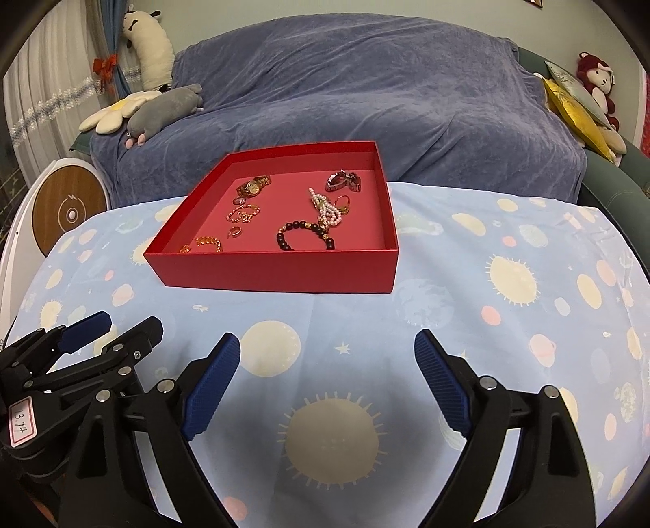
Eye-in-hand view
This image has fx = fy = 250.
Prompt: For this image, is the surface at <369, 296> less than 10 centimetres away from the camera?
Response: No

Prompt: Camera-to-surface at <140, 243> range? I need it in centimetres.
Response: Approximately 29.9 centimetres.

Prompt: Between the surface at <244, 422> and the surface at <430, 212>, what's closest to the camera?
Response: Should be the surface at <244, 422>.

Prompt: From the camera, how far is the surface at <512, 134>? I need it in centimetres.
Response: The depth is 59.9 centimetres.

